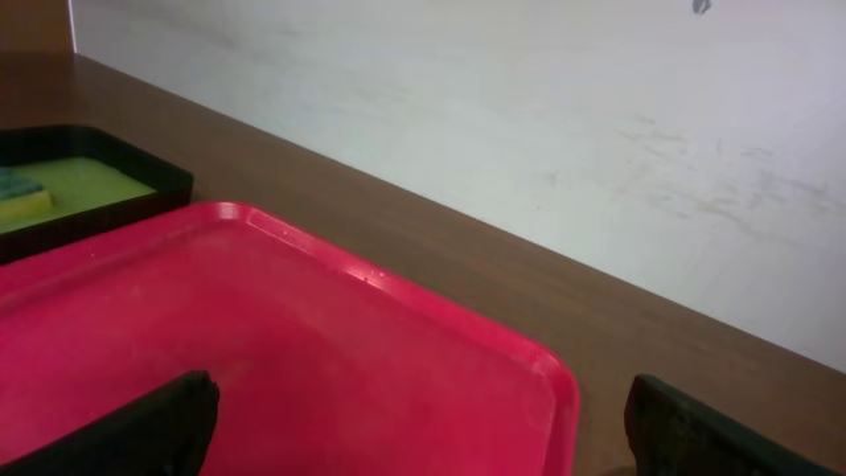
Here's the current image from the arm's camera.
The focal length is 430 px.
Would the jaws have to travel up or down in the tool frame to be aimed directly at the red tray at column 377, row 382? down
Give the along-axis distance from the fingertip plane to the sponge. approximately 10.8 in
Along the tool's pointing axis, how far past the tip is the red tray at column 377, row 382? approximately 6.9 in
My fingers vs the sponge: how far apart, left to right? left by 13.6 in
